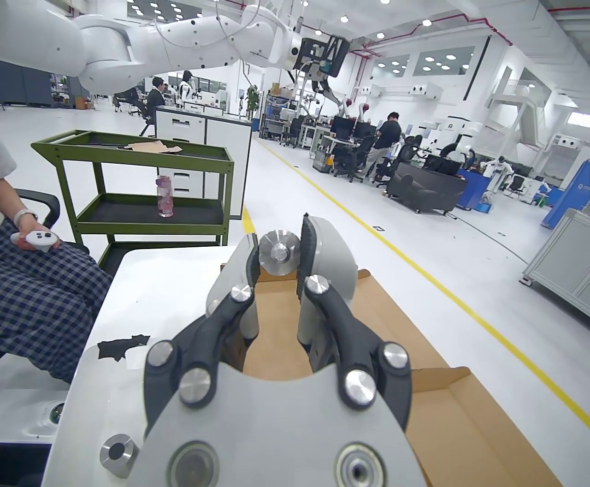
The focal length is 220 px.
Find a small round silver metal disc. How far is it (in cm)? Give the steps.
Position in the image: (279, 252)
Opposite edges: (279, 229), (279, 275)
Size in pixels = 275 - 229 = 46 px
Real size ≈ 2.7 cm
Depth = focal length × real size / size in pixels = 220 × 2.7 / 46 = 12.9 cm
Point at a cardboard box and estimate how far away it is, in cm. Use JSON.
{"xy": [463, 440], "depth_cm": 32.4}
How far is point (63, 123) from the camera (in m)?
3.646
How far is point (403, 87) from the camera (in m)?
6.039
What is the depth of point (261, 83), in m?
6.306
